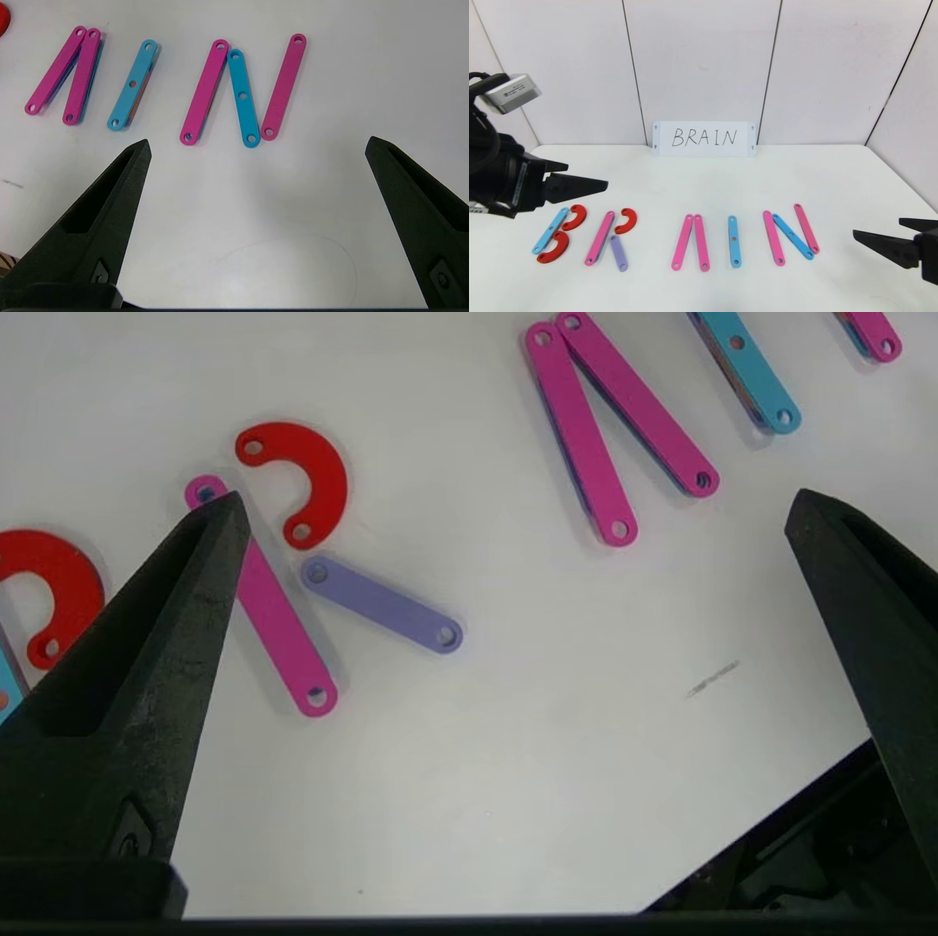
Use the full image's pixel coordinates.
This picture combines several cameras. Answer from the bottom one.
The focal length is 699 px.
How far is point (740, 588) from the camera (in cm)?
38.0
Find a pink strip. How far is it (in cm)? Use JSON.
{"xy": [260, 596], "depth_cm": 33.4}
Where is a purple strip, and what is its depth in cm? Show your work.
Position in the image: (382, 603)
Opposite edges: (302, 564), (461, 643)
Span in pixels = √((461 - 302)² + (643 - 564)²) = 178 px
Actual span ≈ 8.9 cm
Distance from the camera = focal length · actual span / span in pixels = 699 · 8.9 / 178 = 35.0 cm
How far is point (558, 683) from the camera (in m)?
0.358
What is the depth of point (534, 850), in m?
0.342
